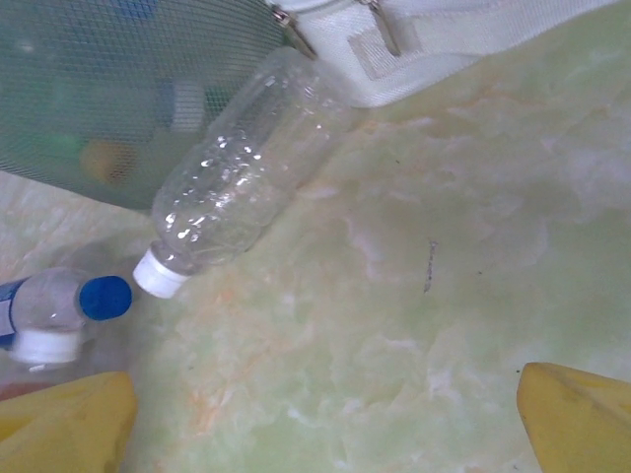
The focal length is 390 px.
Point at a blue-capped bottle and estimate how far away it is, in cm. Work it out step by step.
Location: (54, 306)
Edge pixels: (59, 268), (66, 328)
Size in the image = sqrt((66 - 59)^2 + (328 - 268)^2) = 60 px
Real size ≈ 4.3 cm
Distance = focal length * real size / size in the image = 390 * 4.3 / 60 = 27.9 cm
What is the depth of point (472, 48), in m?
0.18
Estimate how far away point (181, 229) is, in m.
0.21
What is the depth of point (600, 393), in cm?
7.2
